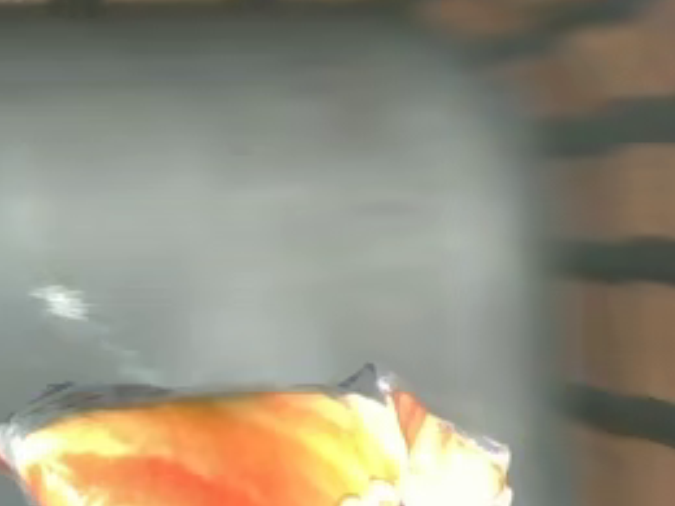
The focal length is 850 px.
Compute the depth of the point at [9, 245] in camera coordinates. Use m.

0.169

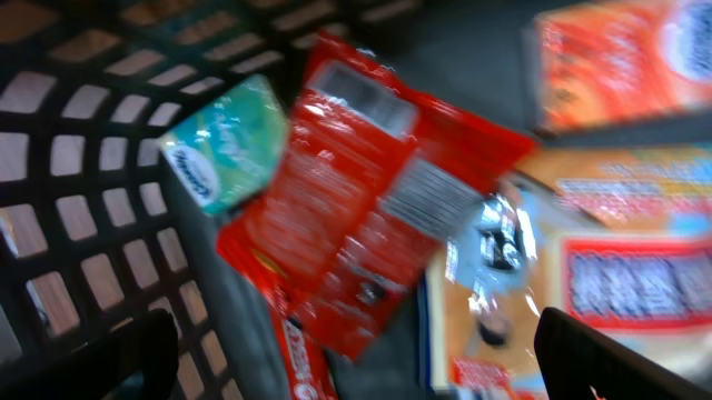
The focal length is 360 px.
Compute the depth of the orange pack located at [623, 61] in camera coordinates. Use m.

0.155

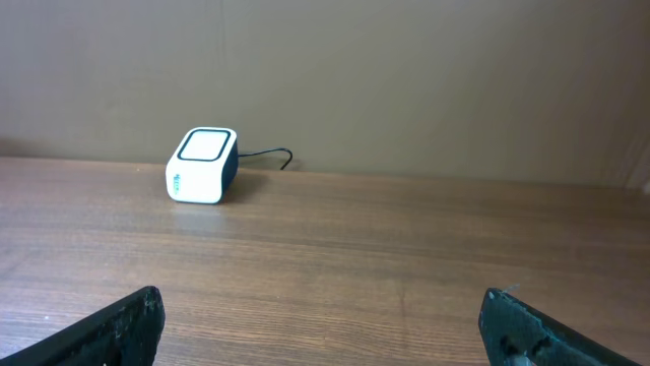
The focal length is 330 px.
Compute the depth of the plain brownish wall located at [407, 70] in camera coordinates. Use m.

0.548

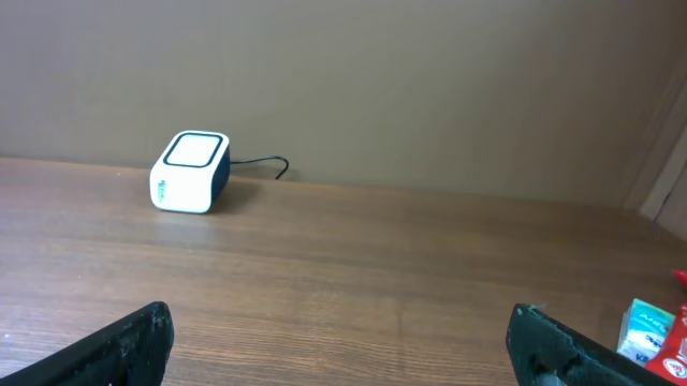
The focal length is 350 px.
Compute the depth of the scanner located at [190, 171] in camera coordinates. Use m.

0.493

